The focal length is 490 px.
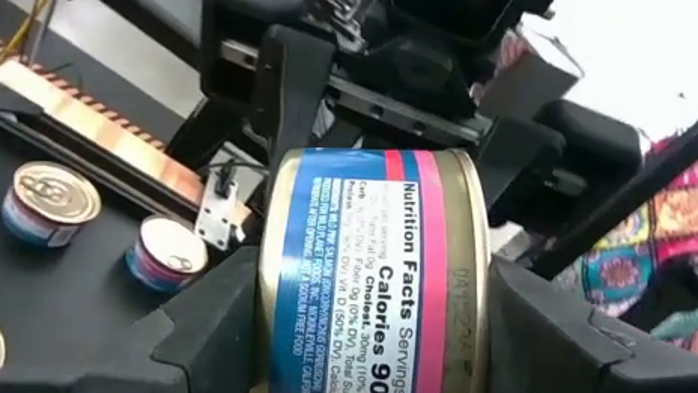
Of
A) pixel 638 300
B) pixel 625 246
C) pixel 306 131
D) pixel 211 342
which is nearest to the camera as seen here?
pixel 211 342

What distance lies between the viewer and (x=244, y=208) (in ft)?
2.42

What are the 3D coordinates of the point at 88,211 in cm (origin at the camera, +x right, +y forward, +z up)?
(-26.9, 48.3, -1.6)

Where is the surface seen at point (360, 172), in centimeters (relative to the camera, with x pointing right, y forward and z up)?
(0.2, 10.0, 0.5)

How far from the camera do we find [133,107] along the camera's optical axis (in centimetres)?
237.6

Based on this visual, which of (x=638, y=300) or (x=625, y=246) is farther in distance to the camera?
(x=625, y=246)

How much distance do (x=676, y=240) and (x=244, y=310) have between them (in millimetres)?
2850

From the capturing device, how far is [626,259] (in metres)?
2.60

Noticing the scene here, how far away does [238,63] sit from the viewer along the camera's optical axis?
21.2 cm

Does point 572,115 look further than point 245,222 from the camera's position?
No

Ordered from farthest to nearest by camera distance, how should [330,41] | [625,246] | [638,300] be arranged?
[625,246] → [638,300] → [330,41]

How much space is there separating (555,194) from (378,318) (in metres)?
0.16

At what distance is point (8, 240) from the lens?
0.44 metres

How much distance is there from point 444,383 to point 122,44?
320.9cm

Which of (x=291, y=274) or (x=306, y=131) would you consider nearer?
(x=291, y=274)

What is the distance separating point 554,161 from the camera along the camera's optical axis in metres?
0.19

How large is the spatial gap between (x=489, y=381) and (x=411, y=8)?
0.507 feet

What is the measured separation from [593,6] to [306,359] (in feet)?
16.68

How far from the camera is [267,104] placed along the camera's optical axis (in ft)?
0.65

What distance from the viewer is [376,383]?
87 millimetres

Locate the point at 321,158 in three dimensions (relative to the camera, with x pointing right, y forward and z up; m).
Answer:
(-0.006, 0.104, 0.008)

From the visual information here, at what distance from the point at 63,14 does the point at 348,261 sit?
3145mm

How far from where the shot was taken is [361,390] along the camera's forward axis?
0.284 ft
